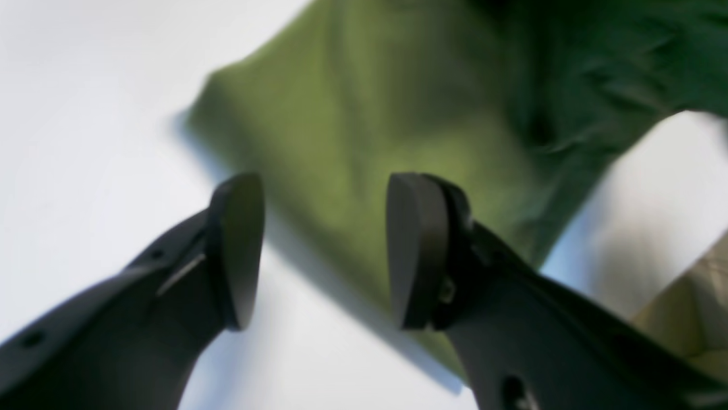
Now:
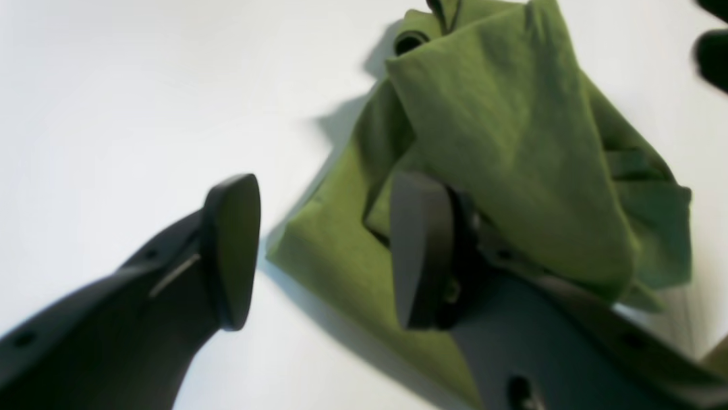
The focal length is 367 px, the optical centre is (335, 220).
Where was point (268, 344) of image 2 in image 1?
hidden
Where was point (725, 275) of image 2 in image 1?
[686, 202]
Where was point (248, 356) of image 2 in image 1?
hidden
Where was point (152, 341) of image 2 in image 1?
on the gripper
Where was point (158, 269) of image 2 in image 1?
on the gripper
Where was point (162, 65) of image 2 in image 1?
out of view
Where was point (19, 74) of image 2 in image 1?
out of view
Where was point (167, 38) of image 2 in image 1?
out of view
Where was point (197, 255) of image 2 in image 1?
on the gripper
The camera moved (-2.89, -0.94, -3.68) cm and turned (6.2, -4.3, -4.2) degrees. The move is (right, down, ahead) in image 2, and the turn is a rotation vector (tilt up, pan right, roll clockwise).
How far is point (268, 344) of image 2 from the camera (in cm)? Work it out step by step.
In image 1: hidden, so can't triangulate
Depth by eye: about 17.9 cm
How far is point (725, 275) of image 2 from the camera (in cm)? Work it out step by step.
In image 1: (686, 202)
Lens distortion: too large to triangulate
Depth by eye: about 28.5 cm
